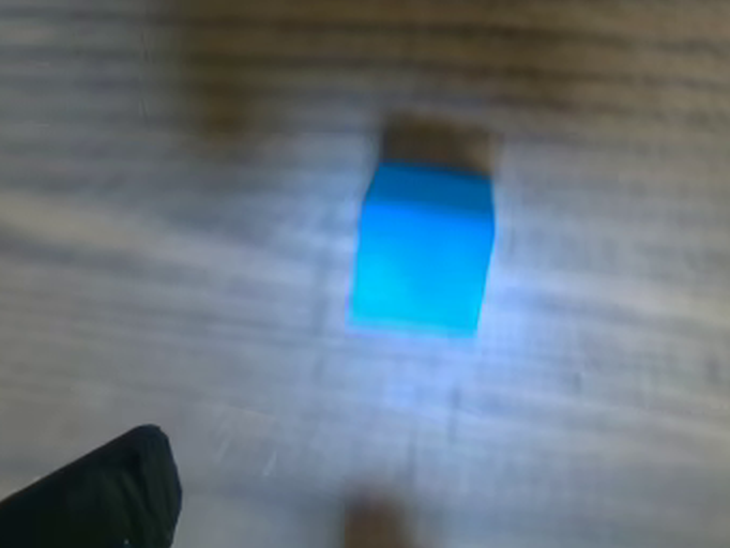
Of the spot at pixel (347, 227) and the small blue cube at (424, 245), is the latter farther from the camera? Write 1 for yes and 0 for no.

0

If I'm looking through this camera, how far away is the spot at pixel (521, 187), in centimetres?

around 15.9 cm

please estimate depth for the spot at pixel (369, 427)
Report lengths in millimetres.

around 185 mm

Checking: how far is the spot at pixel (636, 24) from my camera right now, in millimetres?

around 142 mm

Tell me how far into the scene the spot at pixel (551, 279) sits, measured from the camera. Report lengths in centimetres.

around 16.6 cm

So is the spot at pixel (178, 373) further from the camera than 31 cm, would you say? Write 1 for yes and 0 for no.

0

